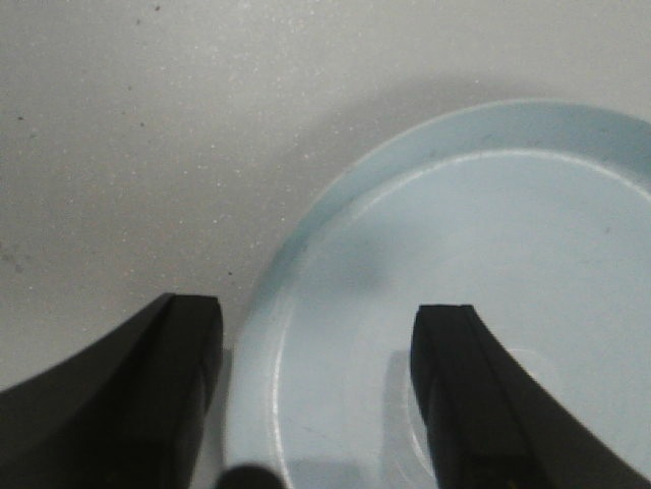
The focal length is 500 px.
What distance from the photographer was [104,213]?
15.2 cm

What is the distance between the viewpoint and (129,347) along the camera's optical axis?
8.7 centimetres

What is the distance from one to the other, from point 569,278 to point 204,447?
12.8 cm

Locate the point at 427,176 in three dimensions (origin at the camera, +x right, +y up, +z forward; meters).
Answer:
(0.032, 0.014, 0.159)

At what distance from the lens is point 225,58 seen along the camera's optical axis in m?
0.155

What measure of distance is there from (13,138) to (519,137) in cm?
15.6

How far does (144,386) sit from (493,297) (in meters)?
0.116

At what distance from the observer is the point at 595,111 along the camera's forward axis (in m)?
0.163

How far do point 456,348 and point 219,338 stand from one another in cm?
5.0

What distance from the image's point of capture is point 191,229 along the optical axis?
154 mm

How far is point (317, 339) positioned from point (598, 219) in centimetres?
10.0

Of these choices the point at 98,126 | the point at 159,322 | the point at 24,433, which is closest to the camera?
the point at 24,433

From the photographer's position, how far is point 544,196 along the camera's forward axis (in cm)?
16.3

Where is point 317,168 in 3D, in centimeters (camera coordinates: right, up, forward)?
(-0.3, 1.7, 15.7)

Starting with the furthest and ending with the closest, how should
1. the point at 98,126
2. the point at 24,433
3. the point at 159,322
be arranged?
the point at 98,126 → the point at 159,322 → the point at 24,433

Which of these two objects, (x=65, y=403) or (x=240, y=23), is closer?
(x=65, y=403)

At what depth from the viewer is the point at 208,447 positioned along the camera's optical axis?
0.156 meters

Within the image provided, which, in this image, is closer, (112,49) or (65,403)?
(65,403)

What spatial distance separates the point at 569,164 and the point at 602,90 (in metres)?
0.027

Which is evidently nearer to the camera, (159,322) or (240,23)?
(159,322)

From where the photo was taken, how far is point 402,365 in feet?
0.524

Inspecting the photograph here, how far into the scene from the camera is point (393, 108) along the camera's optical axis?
0.159m

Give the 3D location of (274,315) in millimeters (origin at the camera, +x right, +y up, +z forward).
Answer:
(-16, -28, 152)
